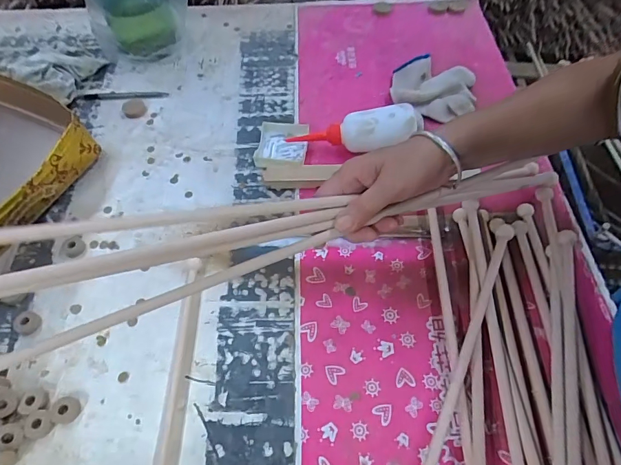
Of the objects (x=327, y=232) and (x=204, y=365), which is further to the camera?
(x=204, y=365)

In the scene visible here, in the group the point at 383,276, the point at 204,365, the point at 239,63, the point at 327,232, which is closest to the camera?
the point at 327,232

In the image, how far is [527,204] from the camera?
0.492 metres

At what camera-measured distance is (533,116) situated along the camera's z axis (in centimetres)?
36.8

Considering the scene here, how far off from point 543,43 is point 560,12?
0.106 metres

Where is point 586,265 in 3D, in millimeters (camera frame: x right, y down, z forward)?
(324, 38, 460)

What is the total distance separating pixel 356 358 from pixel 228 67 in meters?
0.527

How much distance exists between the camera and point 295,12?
2.443ft

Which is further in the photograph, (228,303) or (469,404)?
(228,303)

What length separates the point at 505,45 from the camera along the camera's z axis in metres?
1.445

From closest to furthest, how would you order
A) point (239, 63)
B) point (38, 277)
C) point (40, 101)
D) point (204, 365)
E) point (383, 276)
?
1. point (38, 277)
2. point (204, 365)
3. point (383, 276)
4. point (40, 101)
5. point (239, 63)

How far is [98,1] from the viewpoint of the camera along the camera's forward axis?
0.608 meters

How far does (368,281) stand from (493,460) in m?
0.209

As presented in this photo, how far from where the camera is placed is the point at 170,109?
0.626 metres

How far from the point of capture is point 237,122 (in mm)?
610

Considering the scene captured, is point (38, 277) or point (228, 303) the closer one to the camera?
point (38, 277)

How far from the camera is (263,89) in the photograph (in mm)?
646

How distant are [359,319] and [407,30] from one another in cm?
54.7

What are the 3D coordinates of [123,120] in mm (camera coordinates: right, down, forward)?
(-292, -175, 614)

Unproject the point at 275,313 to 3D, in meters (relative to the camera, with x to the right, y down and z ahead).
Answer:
(-0.040, 0.092, 0.447)

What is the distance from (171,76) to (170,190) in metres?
0.250

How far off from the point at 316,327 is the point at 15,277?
10.98 inches

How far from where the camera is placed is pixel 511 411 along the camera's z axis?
1.255ft
